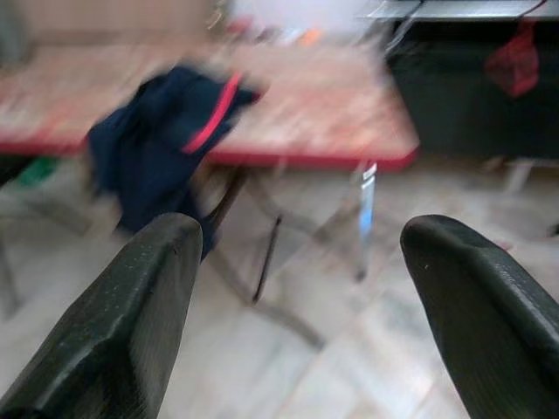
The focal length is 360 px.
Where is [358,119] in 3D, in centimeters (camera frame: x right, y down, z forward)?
(10.9, -12.9, 51.3)

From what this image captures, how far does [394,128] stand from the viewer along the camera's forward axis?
1.582 ft

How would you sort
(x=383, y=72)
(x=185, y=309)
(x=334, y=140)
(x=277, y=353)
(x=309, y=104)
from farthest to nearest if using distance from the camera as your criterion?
(x=277, y=353) > (x=383, y=72) > (x=309, y=104) > (x=334, y=140) > (x=185, y=309)

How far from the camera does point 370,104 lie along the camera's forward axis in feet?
1.868

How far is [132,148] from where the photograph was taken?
0.482 m

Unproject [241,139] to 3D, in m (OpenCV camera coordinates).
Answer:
(-0.056, -0.090, 0.462)

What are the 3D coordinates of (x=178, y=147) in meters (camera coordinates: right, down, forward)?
(-0.140, -0.081, 0.467)

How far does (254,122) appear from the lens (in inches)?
19.97

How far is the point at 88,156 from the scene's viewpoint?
1.689 ft

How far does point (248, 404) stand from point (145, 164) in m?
0.672

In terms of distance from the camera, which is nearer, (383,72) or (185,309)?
(185,309)

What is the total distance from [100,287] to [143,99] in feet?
1.533

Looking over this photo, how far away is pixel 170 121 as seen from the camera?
1.586ft

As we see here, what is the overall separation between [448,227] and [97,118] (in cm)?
64.5

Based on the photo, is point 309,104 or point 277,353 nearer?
point 309,104

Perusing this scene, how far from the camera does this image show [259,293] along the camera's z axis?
1.033 metres

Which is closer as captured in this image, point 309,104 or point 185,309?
point 185,309

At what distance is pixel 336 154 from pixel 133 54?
0.885 m

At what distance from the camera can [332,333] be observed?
1.030 meters

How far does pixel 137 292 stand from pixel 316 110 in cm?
51.6

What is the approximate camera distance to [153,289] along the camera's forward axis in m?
0.065

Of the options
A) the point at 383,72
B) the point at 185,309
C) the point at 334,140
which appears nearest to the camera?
the point at 185,309

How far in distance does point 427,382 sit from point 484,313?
100.3cm
